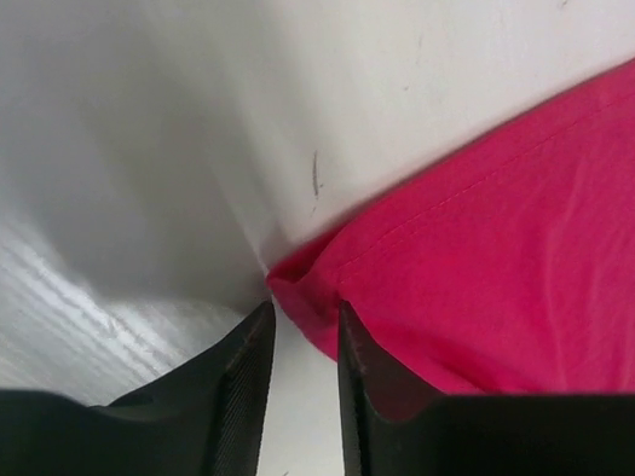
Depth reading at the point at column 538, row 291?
21.1 centimetres
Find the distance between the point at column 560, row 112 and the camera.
15.9 centimetres
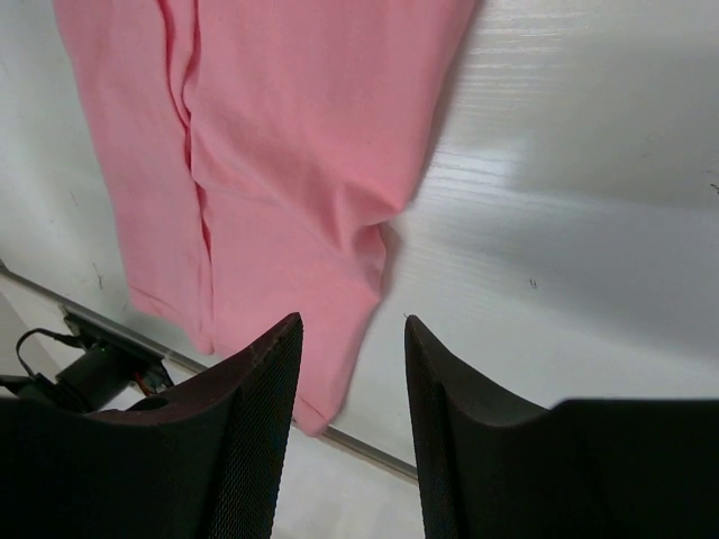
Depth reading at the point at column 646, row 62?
12.5 centimetres
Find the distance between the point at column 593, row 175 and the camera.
14.9 centimetres
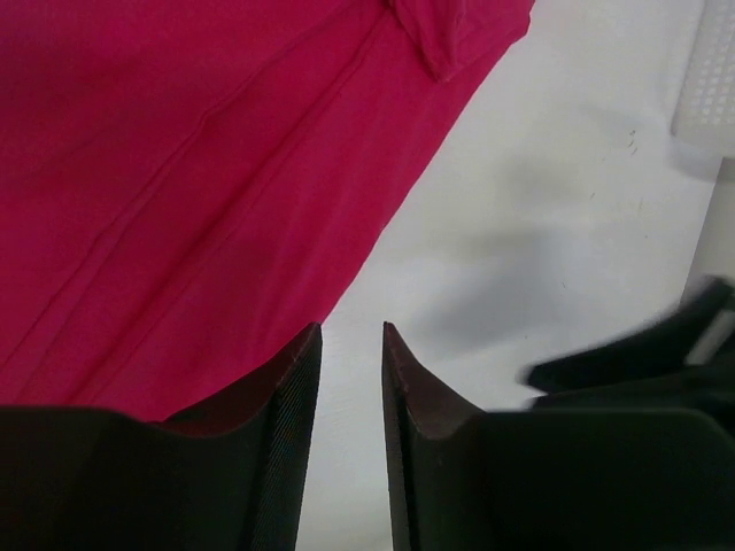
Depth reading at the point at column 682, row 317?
24.6 centimetres
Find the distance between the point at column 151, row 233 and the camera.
21.5 centimetres
